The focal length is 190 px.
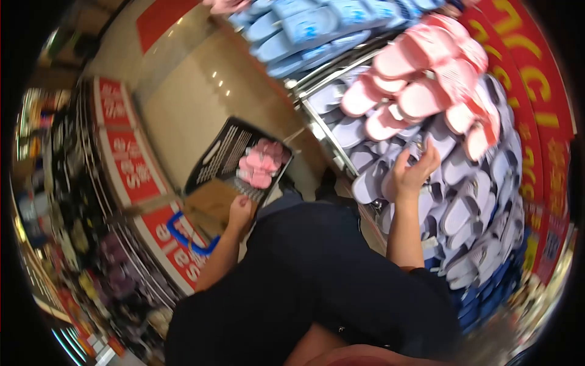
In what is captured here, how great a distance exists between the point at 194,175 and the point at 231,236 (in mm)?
494

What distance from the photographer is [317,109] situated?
51.1 cm

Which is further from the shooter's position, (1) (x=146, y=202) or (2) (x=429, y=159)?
(1) (x=146, y=202)

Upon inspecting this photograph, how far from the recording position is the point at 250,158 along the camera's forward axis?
1.217 meters

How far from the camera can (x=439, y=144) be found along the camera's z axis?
391 mm

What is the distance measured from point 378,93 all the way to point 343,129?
0.152 meters

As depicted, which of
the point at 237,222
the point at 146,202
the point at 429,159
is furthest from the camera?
the point at 146,202

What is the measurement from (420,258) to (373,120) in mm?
366

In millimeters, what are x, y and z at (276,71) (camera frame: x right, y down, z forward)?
(-56, -303, 447)

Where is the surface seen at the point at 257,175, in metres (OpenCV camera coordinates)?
(-0.266, -0.053, 1.258)

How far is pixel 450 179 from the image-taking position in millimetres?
428

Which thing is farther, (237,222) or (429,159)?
(237,222)

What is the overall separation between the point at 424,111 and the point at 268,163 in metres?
0.965

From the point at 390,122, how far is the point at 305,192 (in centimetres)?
96.5

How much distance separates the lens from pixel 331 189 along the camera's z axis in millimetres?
1248

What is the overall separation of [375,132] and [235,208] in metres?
0.460

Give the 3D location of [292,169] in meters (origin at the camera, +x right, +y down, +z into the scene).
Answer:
(-0.036, -0.100, 1.471)

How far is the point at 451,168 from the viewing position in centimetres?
41.9

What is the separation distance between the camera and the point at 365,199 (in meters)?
0.484

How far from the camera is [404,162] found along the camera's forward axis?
0.354 meters

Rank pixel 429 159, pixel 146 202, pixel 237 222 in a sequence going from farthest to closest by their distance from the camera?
pixel 146 202
pixel 237 222
pixel 429 159

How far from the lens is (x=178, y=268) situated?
3.210ft
